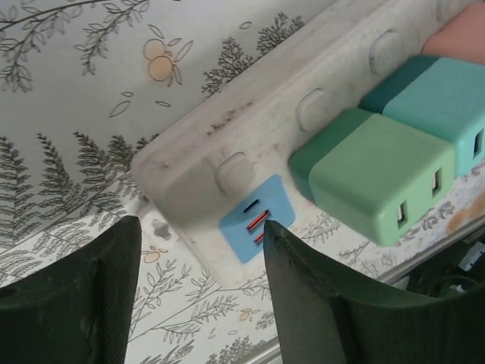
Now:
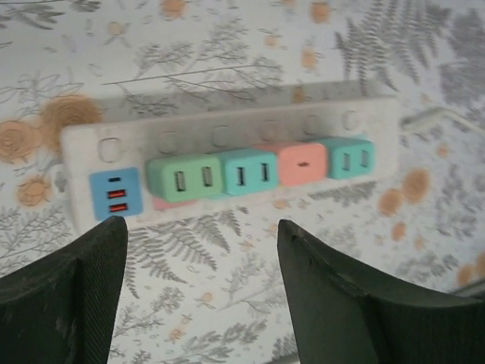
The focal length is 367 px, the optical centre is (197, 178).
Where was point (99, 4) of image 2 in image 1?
out of view
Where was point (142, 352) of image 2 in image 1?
out of view
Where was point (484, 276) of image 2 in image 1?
[474, 217]
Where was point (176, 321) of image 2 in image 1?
out of view
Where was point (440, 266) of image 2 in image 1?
[434, 217]
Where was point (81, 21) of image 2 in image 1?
out of view
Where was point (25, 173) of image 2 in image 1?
out of view
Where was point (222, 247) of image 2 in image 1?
hidden
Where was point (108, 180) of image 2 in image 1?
moved
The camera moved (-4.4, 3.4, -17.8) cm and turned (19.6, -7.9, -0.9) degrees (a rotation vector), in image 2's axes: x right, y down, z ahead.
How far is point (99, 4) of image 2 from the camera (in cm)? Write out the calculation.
Same point in image 1: out of view, so can't triangulate
Depth by eye ~ 26.3 cm
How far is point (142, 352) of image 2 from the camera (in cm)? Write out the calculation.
Same point in image 1: out of view, so can't triangulate
Depth by eye ~ 31.6 cm
